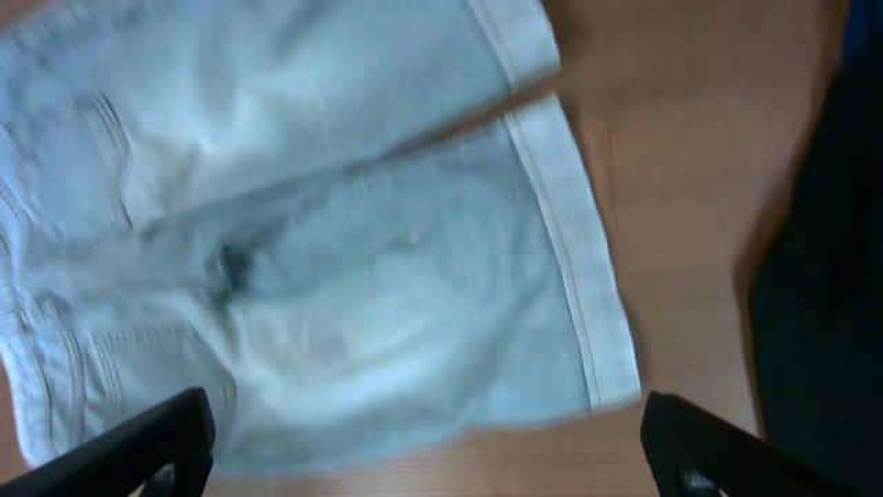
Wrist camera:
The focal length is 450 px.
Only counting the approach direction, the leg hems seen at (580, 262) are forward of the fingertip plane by 0.189 m.
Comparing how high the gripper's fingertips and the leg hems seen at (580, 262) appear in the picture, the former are lower.
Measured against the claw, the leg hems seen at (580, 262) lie right.
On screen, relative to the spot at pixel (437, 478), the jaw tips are higher.
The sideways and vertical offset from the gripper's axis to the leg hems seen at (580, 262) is 0.092 m right and 0.059 m down.
